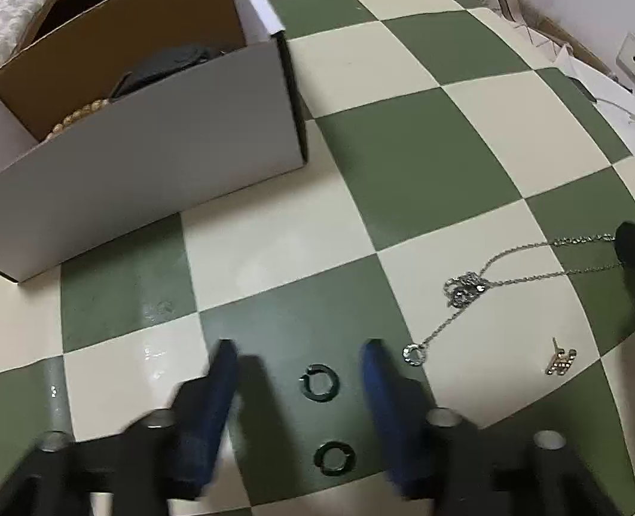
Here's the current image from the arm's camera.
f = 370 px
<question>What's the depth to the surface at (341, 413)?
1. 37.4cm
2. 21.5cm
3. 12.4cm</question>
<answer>3.</answer>
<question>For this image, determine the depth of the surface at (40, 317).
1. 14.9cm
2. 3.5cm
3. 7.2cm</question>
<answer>1.</answer>
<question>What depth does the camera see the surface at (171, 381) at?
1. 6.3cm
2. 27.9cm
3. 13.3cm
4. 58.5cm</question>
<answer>3.</answer>
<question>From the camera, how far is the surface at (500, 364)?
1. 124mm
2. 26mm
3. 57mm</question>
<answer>1.</answer>
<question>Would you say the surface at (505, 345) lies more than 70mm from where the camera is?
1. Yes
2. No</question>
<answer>1.</answer>
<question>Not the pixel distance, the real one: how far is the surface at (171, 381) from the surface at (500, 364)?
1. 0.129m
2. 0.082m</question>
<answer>1.</answer>
